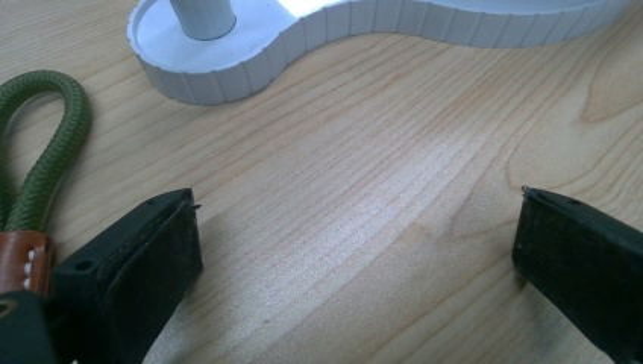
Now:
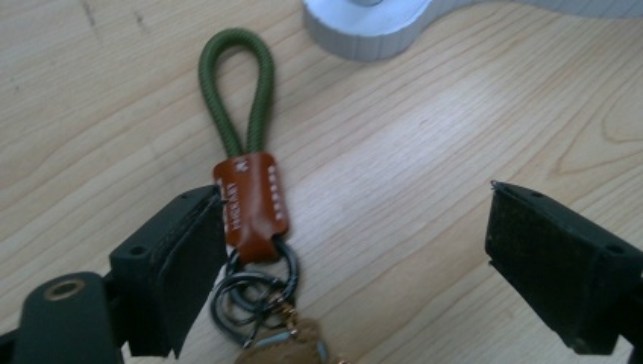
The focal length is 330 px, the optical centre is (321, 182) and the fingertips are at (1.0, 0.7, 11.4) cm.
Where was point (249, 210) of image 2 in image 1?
out of view
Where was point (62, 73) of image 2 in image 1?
out of view
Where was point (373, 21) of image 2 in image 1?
[211, 57]
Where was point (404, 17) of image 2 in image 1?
[249, 51]
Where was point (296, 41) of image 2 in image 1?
[130, 85]
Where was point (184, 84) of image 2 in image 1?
out of view
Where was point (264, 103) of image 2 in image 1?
[58, 161]
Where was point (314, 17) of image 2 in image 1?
[136, 54]
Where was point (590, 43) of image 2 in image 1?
[485, 75]
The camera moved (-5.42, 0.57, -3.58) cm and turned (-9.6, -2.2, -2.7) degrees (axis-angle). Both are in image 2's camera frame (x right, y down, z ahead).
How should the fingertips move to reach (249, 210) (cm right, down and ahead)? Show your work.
In image 1: out of view, so can't triangulate
Depth by eye ~ 11.9 cm
Right of the camera = (x - centre x) * depth / focal length = (249 - 321) * 11.9 / 330 = -2.6 cm
Down from the camera = (y - centre y) * depth / focal length = (210 - 182) * 11.9 / 330 = 1.0 cm
Offset = (right, down, depth) - fingertips = (-2.6, 1.0, 11.9) - (1.0, 0.7, 11.4) = (-3.6, 0.3, 0.5) cm
Is that point where the fingertips would close? maybe
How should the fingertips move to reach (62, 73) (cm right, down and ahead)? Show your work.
In image 1: out of view, so can't triangulate
Depth by eye ~ 15.3 cm
Right of the camera = (x - centre x) * depth / focal length = (62 - 321) * 15.3 / 330 = -12.0 cm
Down from the camera = (y - centre y) * depth / focal length = (73 - 182) * 15.3 / 330 = -5.1 cm
Offset = (right, down, depth) - fingertips = (-12.0, -5.1, 15.3) - (1.0, 0.7, 11.4) = (-13.0, -5.8, 3.9) cm
Is that point where the fingertips would close? no
